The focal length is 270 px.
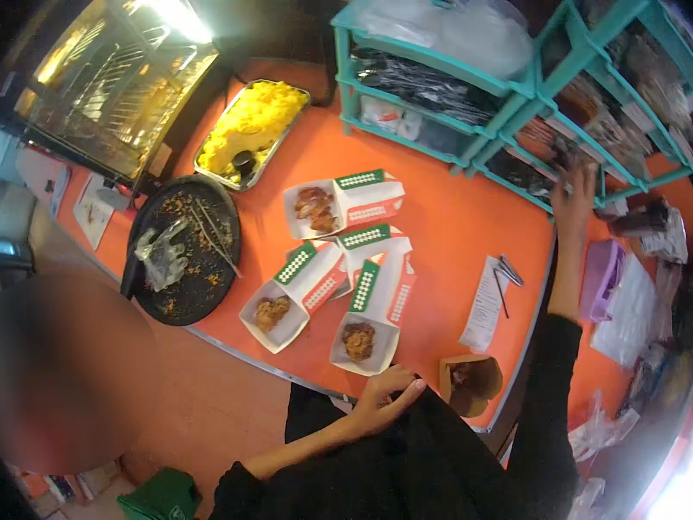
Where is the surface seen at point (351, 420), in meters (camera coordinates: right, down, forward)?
(0.004, 0.217, 0.315)

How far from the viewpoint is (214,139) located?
552mm

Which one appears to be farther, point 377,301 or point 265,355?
point 265,355

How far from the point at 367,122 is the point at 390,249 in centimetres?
29.9

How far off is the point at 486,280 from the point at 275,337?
48.8 centimetres

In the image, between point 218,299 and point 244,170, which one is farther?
point 244,170

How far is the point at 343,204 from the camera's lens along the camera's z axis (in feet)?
1.758

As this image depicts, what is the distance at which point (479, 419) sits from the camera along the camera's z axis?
523mm

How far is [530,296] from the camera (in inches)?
21.17

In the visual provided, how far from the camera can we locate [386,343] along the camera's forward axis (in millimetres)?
530

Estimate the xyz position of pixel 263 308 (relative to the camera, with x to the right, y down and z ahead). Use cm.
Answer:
(-17.2, 9.8, 52.6)

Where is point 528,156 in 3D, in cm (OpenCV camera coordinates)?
(35.5, -20.9, 40.8)

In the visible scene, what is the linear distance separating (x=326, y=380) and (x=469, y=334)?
1.193 feet

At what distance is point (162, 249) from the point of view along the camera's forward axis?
48.4 cm

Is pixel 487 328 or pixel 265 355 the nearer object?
pixel 487 328

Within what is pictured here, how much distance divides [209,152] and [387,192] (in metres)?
0.437

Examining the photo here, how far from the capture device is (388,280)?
0.503 metres

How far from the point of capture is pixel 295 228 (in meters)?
0.563

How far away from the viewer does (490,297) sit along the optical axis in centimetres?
54.4

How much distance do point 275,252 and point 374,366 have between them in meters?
0.330

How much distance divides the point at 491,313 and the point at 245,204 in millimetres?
622
